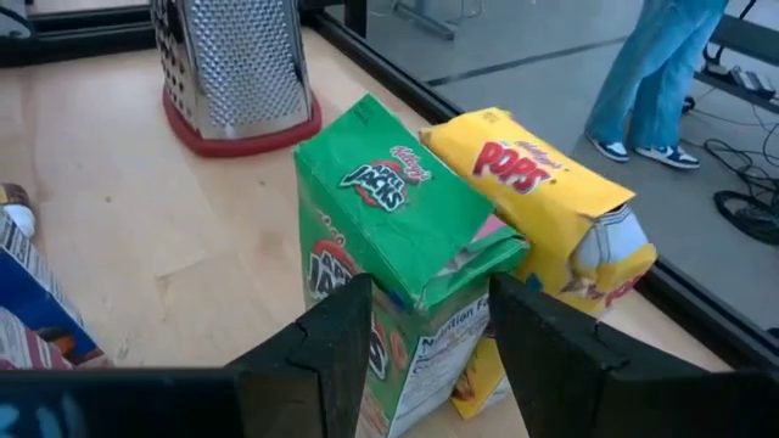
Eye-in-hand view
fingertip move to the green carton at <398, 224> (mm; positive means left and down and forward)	(8, -17, 4)
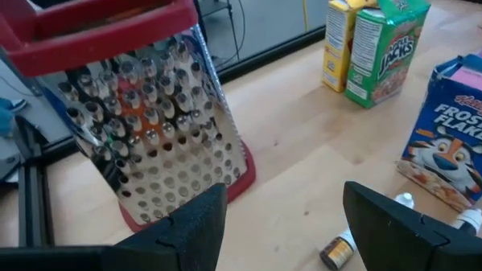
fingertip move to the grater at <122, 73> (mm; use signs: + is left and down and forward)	(98, -42, 74)
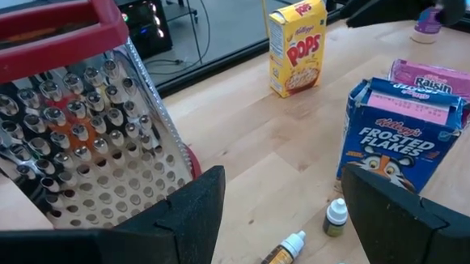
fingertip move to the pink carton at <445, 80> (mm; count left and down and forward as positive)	(-148, -18, 124)
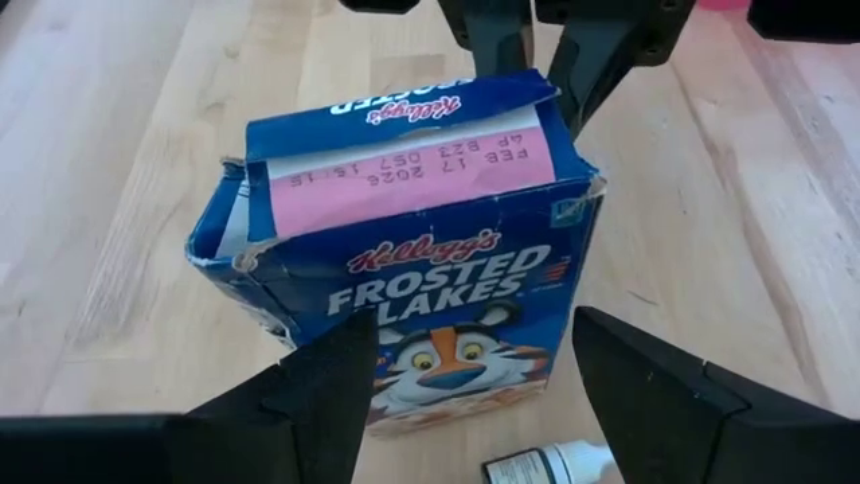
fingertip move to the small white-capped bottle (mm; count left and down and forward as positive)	(-37, 67, 20)
